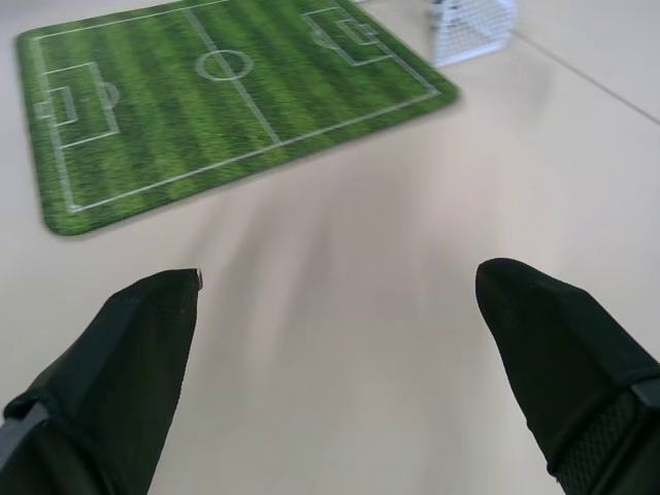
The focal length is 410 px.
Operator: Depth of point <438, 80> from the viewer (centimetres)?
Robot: Point <438, 80> sits about 24.9 cm away.
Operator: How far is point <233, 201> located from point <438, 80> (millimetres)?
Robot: About 151 mm, straight-line.
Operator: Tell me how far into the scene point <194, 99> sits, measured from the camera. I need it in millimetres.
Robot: Estimated at 231 mm.
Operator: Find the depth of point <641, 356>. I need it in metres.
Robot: It's roughly 0.061 m from the lens.
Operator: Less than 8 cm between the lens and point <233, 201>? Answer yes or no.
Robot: no
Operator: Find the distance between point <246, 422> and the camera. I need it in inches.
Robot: About 5.1 in from the camera.
